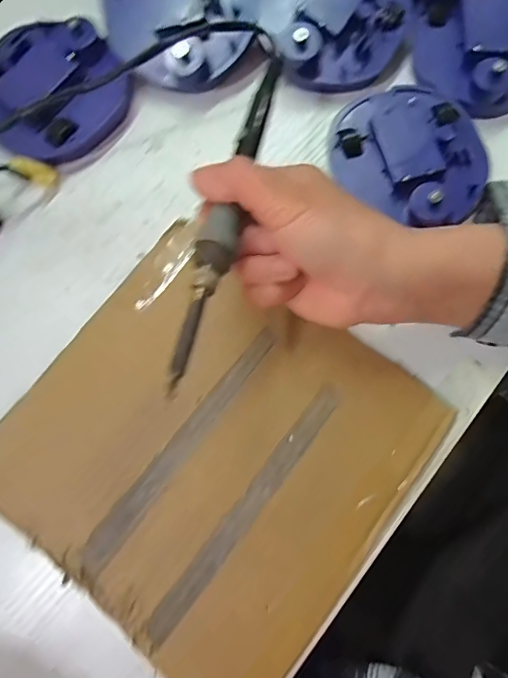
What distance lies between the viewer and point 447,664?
0.970 feet

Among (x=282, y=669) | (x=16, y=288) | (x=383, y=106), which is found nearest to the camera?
(x=282, y=669)

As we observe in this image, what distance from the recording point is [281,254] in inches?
8.38

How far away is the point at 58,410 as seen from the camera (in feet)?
0.922

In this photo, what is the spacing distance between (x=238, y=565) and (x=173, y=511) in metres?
0.050

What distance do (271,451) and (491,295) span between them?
0.510 feet

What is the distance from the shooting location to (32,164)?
0.315m

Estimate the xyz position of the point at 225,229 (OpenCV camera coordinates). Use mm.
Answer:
(-13, -53, 209)

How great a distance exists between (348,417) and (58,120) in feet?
0.943

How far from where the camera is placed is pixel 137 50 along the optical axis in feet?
1.046

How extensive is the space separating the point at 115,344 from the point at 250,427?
0.102m

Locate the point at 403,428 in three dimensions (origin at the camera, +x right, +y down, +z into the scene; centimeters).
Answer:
(9.4, 5.6, 25.8)

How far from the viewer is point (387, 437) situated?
0.256 metres

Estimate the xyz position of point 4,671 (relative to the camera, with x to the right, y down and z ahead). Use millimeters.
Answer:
(-140, 190, 263)

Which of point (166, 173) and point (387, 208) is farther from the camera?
point (166, 173)

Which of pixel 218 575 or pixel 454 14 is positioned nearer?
pixel 218 575

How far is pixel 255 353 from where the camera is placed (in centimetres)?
27.8

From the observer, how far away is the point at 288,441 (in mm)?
262

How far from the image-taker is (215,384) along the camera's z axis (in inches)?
10.95

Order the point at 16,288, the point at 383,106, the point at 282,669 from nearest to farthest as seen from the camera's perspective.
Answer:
the point at 282,669 → the point at 383,106 → the point at 16,288

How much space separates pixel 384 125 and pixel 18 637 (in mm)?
393

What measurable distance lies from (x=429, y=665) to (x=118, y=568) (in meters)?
0.240

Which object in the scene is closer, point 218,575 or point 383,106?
point 218,575
